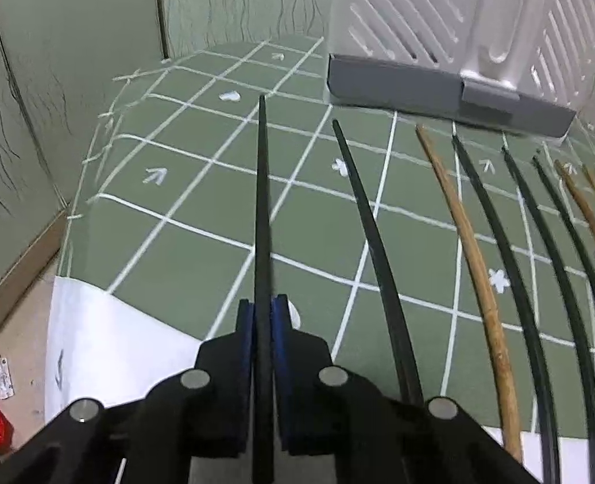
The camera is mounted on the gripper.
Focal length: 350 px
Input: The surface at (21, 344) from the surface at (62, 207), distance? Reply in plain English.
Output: As the crow flies, the surface at (21, 344) to the surface at (62, 207) is 31.1 centimeters.
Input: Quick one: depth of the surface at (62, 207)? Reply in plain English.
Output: Along the camera's viewing axis, the surface at (62, 207) is 64.0 centimeters out.
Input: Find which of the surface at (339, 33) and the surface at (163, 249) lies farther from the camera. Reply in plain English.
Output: From the camera's viewpoint, the farther of the surface at (339, 33) and the surface at (163, 249) is the surface at (339, 33).
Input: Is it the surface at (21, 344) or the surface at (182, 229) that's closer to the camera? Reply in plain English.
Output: Of the surface at (21, 344) and the surface at (182, 229), the shallower in depth is the surface at (182, 229).
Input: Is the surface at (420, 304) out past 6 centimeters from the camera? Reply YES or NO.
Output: YES
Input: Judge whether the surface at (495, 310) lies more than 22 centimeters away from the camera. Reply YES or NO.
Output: NO
